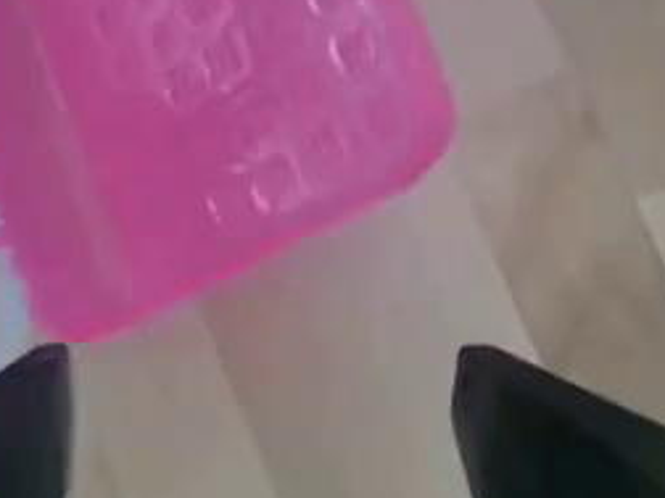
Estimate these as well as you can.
Comparing how far point (38, 401) and point (465, 299) are from the camera, the nearer is point (38, 401).
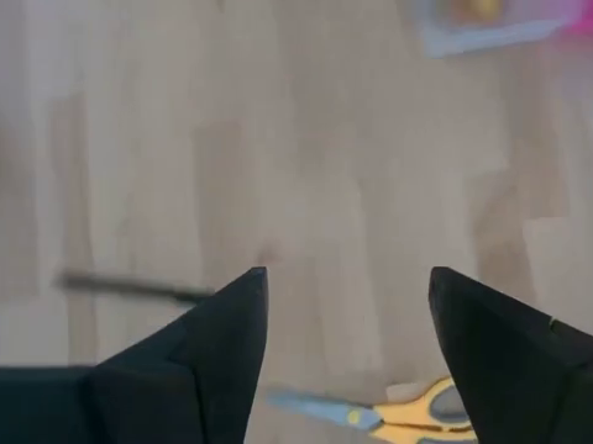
Comparing how far point (200, 90) and point (178, 332) are from the camera, the nearer is point (178, 332).
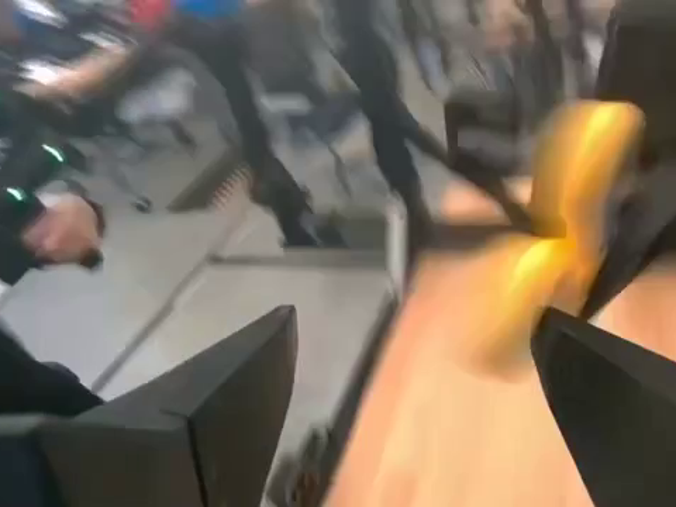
Comparing how far point (671, 126) and point (387, 83) are from the camera, the nearer is point (671, 126).
